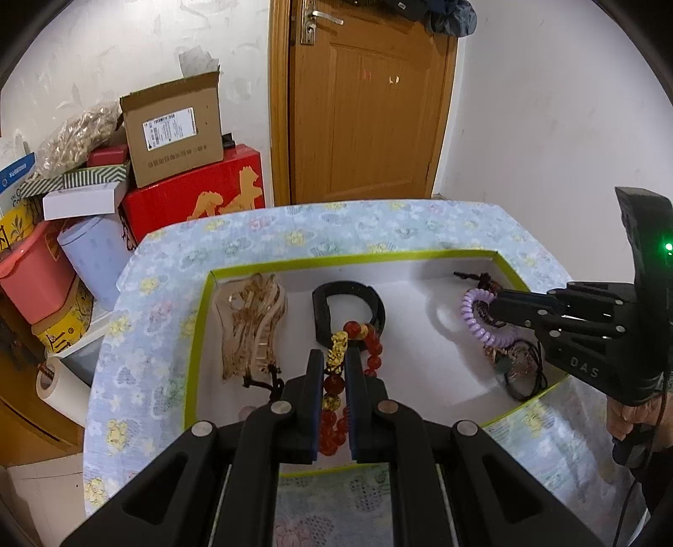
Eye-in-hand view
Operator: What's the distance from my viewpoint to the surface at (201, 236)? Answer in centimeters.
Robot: About 28.1 cm from the camera.
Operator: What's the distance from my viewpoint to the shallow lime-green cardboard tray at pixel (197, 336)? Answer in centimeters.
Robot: About 15.0 cm from the camera.
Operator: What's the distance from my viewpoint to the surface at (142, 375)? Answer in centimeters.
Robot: About 15.3 cm from the camera.
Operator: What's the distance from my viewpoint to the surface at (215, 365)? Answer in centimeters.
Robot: About 16.6 cm from the camera.
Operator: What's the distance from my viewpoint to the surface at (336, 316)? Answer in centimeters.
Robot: About 20.5 cm from the camera.
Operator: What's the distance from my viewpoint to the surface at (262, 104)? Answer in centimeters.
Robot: About 64.5 cm from the camera.
